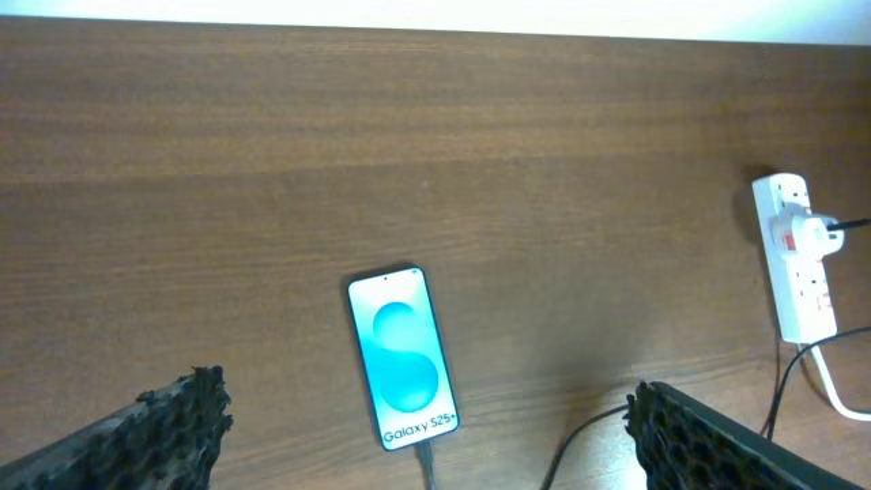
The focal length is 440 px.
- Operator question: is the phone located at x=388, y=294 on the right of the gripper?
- nope
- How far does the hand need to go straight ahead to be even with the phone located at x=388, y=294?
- 0.281 metres
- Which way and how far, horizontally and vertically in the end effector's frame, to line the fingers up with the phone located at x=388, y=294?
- 0.045 metres to the left and 0.151 metres down
